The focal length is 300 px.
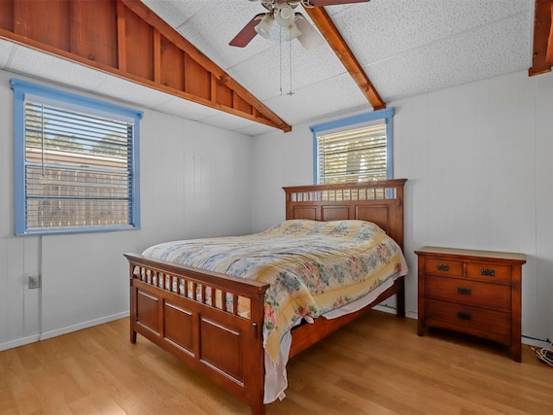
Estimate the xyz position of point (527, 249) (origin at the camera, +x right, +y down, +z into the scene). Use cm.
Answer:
(231, 38, 277)

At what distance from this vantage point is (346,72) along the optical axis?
322 cm

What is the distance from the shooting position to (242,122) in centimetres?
441

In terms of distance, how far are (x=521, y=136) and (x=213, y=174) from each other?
3680 mm

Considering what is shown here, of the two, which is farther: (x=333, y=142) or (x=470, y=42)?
(x=333, y=142)

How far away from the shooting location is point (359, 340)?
9.27 feet

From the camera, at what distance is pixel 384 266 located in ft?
9.77

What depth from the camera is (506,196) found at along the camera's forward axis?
2.87 meters

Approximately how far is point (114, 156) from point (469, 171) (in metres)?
3.89

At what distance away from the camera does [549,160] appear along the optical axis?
2659 mm

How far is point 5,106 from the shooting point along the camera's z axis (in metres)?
2.73

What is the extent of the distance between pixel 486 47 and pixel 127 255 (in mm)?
3676

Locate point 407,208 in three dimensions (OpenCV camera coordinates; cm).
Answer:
(152, 1, 349)

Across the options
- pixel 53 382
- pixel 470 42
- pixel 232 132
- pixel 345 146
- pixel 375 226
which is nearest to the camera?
pixel 53 382

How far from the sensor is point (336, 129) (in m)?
4.07

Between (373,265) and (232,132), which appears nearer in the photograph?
(373,265)

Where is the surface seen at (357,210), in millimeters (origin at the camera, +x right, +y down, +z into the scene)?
(1025, 36, 3831)

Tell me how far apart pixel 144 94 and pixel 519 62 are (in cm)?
370

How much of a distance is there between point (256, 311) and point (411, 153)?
107 inches

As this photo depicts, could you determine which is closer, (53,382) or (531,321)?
(53,382)

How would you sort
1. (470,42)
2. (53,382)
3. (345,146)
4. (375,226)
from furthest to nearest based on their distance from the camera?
(345,146)
(375,226)
(470,42)
(53,382)

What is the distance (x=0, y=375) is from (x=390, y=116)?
4365 millimetres

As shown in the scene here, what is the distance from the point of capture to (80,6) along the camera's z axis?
103 inches
